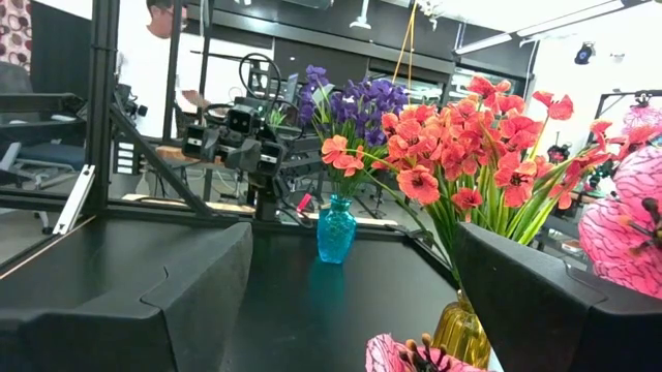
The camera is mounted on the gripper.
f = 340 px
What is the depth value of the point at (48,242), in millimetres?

approximately 545 millimetres

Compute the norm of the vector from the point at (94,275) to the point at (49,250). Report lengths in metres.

approximately 0.117 metres

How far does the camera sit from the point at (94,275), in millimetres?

approximately 473 millimetres

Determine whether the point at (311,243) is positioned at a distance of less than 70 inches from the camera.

yes

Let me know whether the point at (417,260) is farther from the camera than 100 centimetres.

no

